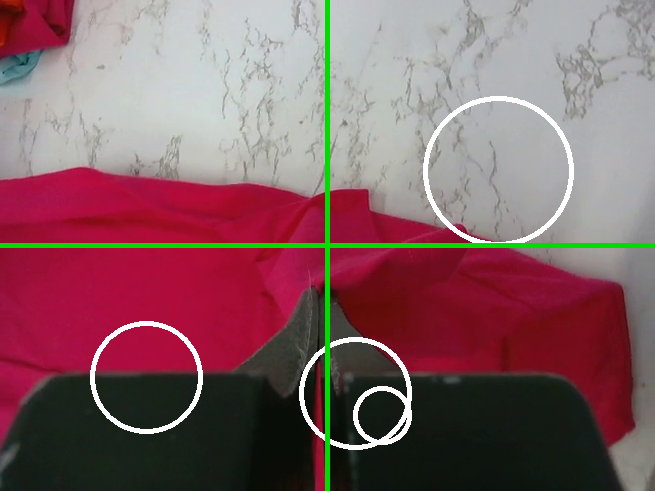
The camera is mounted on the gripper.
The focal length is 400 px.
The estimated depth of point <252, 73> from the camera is 35 cm.
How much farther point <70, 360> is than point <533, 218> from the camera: 11 cm.
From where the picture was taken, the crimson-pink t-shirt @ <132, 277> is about 35 cm away.
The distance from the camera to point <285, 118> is 33 cm.
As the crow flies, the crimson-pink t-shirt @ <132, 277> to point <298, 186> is 17 cm.
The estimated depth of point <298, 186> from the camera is 31 cm.
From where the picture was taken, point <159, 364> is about 32 cm away.
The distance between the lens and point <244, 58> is 36 cm.
